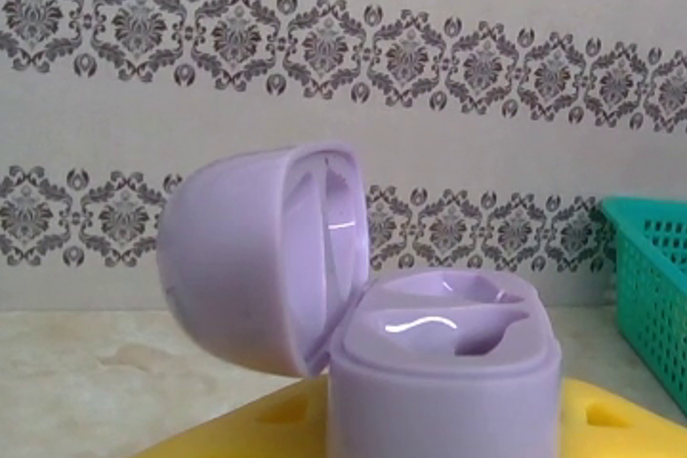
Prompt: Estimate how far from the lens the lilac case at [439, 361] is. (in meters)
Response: It's about 0.061 m away.

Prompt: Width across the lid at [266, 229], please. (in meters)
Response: 0.021 m, roughly.

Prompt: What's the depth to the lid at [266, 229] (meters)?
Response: It's 0.066 m away.

